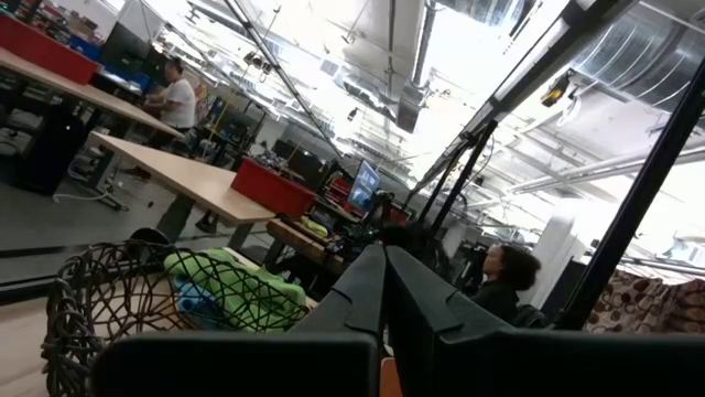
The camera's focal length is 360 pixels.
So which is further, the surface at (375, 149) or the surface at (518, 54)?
I'd go with the surface at (375, 149).

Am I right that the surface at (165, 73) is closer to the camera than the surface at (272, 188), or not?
nope

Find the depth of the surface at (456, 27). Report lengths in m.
The camera is 3.48 meters from the surface at (456, 27).

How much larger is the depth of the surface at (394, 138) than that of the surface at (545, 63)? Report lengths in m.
By about 3.58 meters.

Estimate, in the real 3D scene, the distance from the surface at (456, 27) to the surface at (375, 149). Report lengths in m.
roughly 2.55 meters

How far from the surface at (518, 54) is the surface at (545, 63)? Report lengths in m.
0.80 meters

